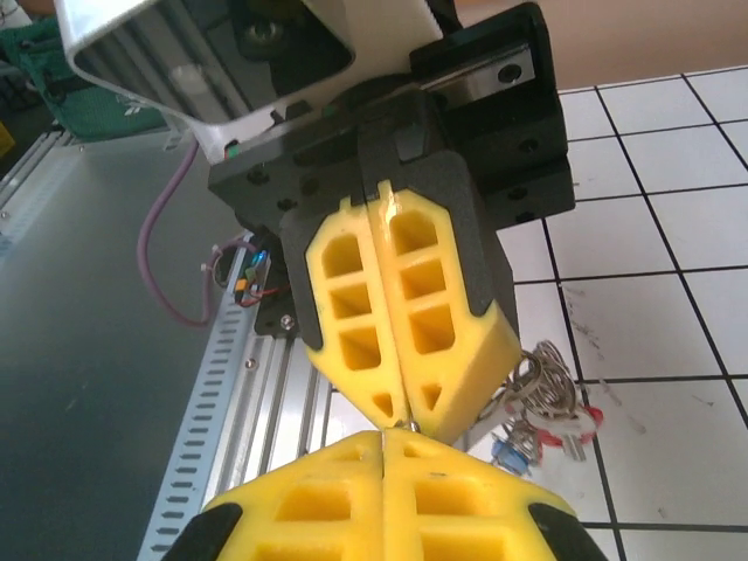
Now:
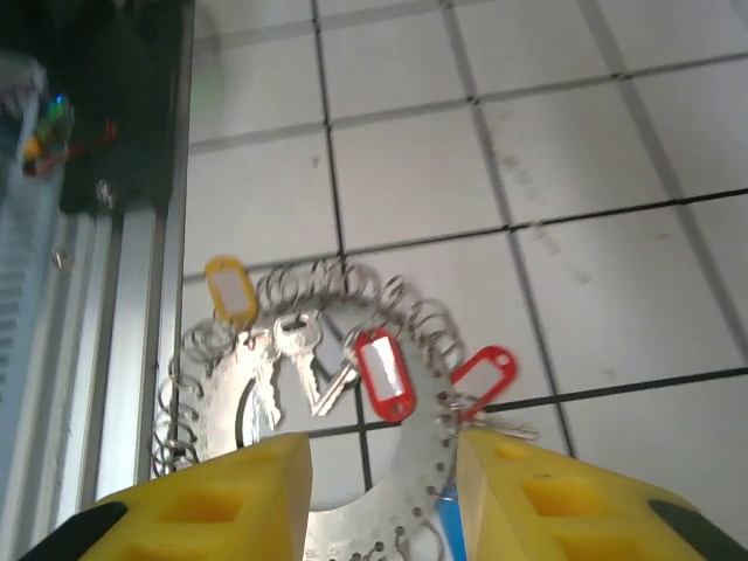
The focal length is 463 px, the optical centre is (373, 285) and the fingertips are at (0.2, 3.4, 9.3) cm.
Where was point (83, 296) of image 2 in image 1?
[262, 388]
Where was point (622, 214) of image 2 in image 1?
[676, 382]
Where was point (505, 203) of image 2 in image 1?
[577, 362]
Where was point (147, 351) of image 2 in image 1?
[302, 433]
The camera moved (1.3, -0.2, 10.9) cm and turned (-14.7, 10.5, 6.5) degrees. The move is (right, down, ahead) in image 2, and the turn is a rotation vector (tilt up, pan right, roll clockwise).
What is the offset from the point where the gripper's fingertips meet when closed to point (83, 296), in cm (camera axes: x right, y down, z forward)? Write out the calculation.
In image 1: (262, 388)
Lens distortion: small
Corrected for the turn = (262, 388) rotated by (14.7, -10.5, -6.5) degrees = (178, 287)
Shift in x = 178 - 83 = 95 px
Pixels from centre = 178 - 373 = -195 px
Depth = (focal length * move right - pixels from centre * move ahead) / shift = (463 * 1.3 - (-195) * 10.9) / 95 = (601.9 - (-2125.5)) / 95 = 2727.4 / 95 = 28.7 cm
Right of the camera ~ -18.2 cm
Down from the camera ~ 0.7 cm
From the fingertips = (right, down, depth) - fingertips = (-18.2, 0.7, 28.7) - (0.2, 3.4, 9.3) = (-18.4, -2.7, 19.4) cm
If I closed now, would that point be between the fingertips? no
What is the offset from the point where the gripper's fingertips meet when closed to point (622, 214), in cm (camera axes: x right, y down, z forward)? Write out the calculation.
In image 1: (676, 382)
Lens distortion: small
Corrected for the turn = (676, 382) rotated by (14.7, -10.5, -6.5) degrees = (566, 232)
Shift in x = 566 - 622 = -56 px
Pixels from centre = 566 - 373 = 193 px
Depth = (focal length * move right - pixels from centre * move ahead) / shift = (463 * 1.3 - 193 * 10.9) / (-56) = (601.9 - 2103.7) / (-56) = -1501.8 / (-56) = 26.8 cm
Right of the camera = (x - centre x) * depth / focal length = (622 - 373) * 26.8 / 463 = 14.4 cm
Down from the camera = (y - centre y) * depth / focal length = (214 - 285) * 26.8 / 463 = -4.1 cm
From the fingertips = (right, down, depth) - fingertips = (14.4, -4.1, 26.8) - (0.2, 3.4, 9.3) = (14.2, -7.5, 17.5) cm
If I closed now, would that point be between the fingertips? no
